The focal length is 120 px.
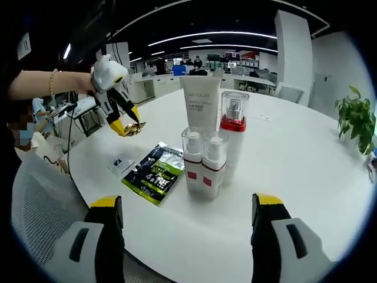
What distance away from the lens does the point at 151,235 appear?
0.509 feet

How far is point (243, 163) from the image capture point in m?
0.274

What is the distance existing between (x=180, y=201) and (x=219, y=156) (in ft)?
0.392

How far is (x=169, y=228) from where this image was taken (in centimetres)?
16.6

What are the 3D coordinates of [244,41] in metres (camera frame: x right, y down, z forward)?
(2.590, -4.452, 3.749)

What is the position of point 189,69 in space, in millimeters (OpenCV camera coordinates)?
(68, -1783, 2685)

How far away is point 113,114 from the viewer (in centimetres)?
26.5

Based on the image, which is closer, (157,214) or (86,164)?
(157,214)

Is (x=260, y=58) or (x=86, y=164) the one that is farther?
(x=260, y=58)

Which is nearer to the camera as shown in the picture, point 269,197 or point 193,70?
point 269,197

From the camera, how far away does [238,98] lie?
0.148 m

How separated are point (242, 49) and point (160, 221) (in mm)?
6592

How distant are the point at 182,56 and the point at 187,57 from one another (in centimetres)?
22.5

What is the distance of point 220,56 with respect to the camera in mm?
4642

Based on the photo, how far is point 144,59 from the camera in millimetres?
4894

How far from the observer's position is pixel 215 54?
444.1 centimetres

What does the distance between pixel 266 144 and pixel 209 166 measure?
0.875ft
